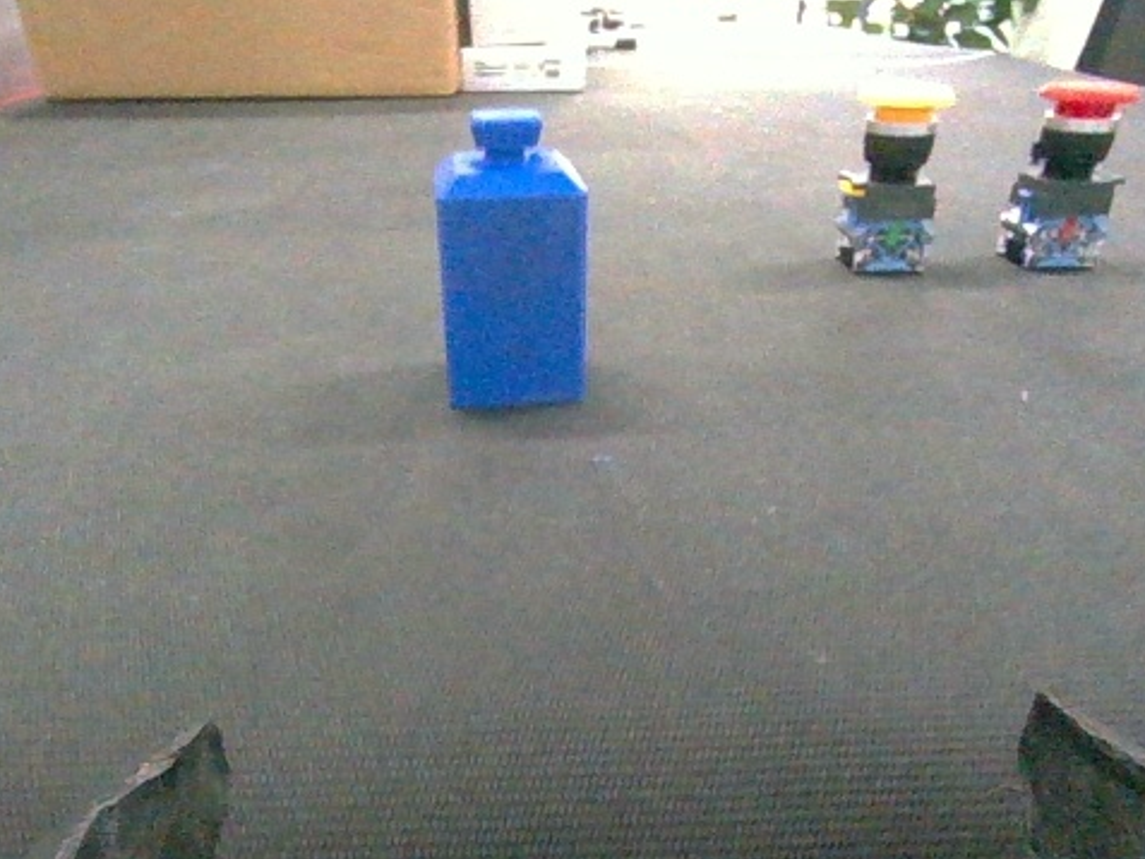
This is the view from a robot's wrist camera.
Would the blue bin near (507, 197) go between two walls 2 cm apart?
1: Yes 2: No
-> 2
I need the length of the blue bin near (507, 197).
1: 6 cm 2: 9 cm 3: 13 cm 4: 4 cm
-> 2
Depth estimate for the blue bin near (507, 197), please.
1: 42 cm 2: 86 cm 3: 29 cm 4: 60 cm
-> 3
